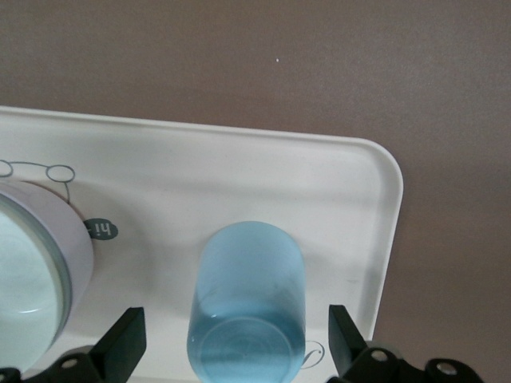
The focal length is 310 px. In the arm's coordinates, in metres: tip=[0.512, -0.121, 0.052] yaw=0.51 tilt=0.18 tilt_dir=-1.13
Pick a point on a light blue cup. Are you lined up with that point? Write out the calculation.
Light blue cup: pixel (247, 321)
Going straight down, the gripper lands at: (238, 311)
Error right in the picture ≈ 0.006 m
Error up in the picture ≈ 0.017 m (as if seen from straight overhead; perspective puts the point's pixel below the landing spot)
Picture right, in the arm's axes = (cos(yaw), sin(yaw)) = (cos(0.51), sin(0.51)) = (0.873, 0.488)
Picture up, in the arm's axes = (-sin(yaw), cos(yaw)) = (-0.488, 0.873)
Move = error right × picture right + error up × picture up = 0.006 × (0.873, 0.488) + 0.017 × (-0.488, 0.873) = (-0.003, 0.018) m
New position = tip + move = (0.512, -0.121) + (-0.003, 0.018) = (0.509, -0.103) m
Length of the move = √((-0.003)² + 0.018²) = 0.018 m
Lined up (within 0.02 m)? 0.018 < 0.02, so yes
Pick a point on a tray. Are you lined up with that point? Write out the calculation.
Tray: pixel (153, 187)
Going straight down, the gripper lands at: (238, 311)
Error right in the picture ≈ -0.060 m
Error up in the picture ≈ 0.055 m
Picture right, in the arm's axes = (cos(yaw), sin(yaw)) = (cos(0.51), sin(0.51)) = (0.873, 0.488)
Picture up, in the arm's axes = (-sin(yaw), cos(yaw)) = (-0.488, 0.873)
Move = error right × picture right + error up × picture up = -0.060 × (0.873, 0.488) + 0.055 × (-0.488, 0.873) = (-0.079, 0.019) m
New position = tip + move = (0.512, -0.121) + (-0.079, 0.019) = (0.433, -0.102) m
Length of the move = √((-0.079)² + 0.019²) = 0.081 m
Lined up (within 0.02 m)? 0.081 ≥ 0.02, so no
